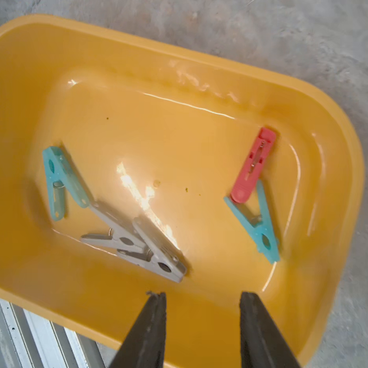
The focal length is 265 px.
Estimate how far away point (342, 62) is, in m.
0.208
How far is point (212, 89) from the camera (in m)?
0.194
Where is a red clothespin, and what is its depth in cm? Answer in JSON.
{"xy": [254, 166], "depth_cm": 19.8}
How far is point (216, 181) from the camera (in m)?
0.210
